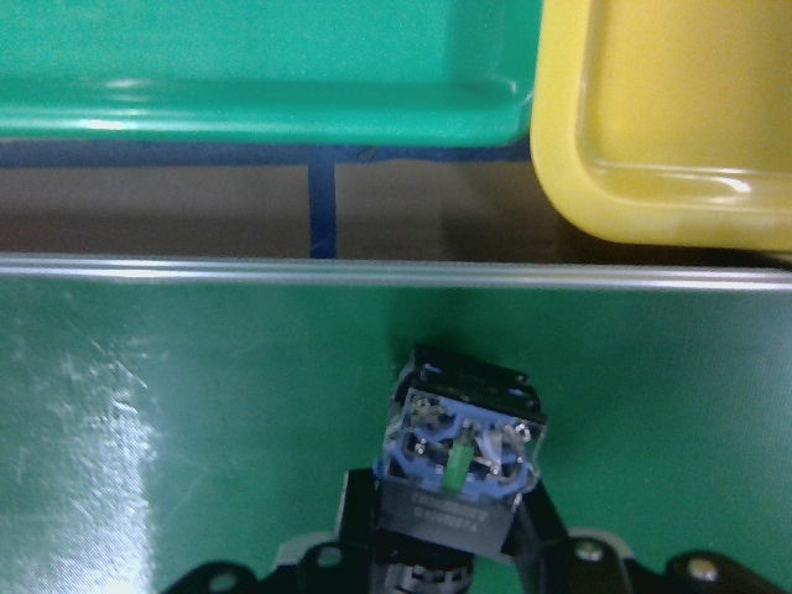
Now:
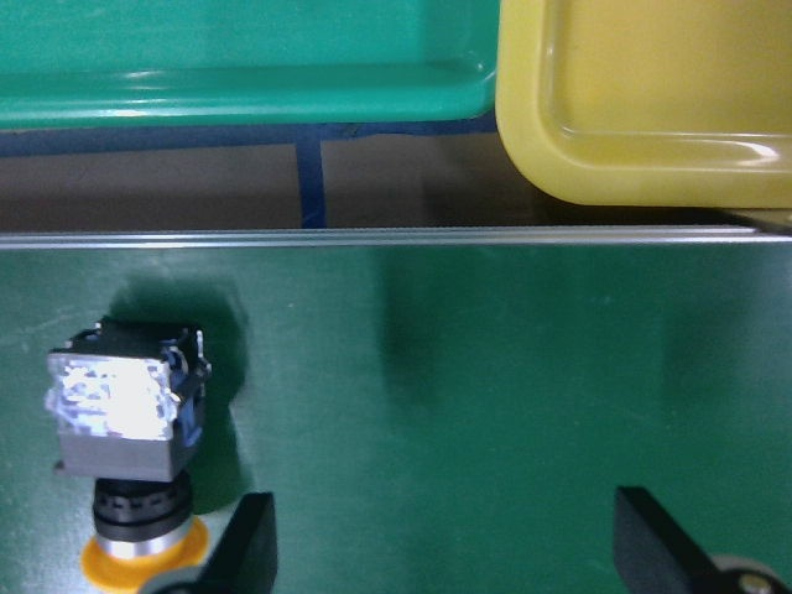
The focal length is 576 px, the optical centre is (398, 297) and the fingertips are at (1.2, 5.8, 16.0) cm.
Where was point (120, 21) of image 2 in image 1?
[123, 25]
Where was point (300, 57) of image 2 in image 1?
[317, 73]
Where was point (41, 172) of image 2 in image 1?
[26, 187]
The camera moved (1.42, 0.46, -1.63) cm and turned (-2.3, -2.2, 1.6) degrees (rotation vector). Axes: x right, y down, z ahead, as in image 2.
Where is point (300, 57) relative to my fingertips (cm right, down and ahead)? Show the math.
Same point in image 1: (317, 73)
Lens distortion: small
With the camera's turn undone = (317, 73) rotated by (2.3, 2.2, -1.6) degrees = (332, 49)
Parallax in x = 332 - 300 = 32 px
Pixels from centre = 332 - 398 = -66 px
Depth = (focal length * move right - pixels from centre * move ahead) / parallax = (576 * 1.42 - (-66) * (-1.63)) / 32 = (817.92 - 107.58) / 32 = 710.34 / 32 = 22.2 cm
Right of the camera = (x - centre x) * depth / focal length = (300 - 398) * 22.2 / 576 = -3.8 cm
Down from the camera = (y - centre y) * depth / focal length = (57 - 297) * 22.2 / 576 = -9.2 cm
From the fingertips = (right, down, depth) - fingertips = (-3.8, -9.2, 22.2) - (1.2, 5.8, 16.0) = (-5.0, -15.0, 6.2) cm
Between the fingers? no
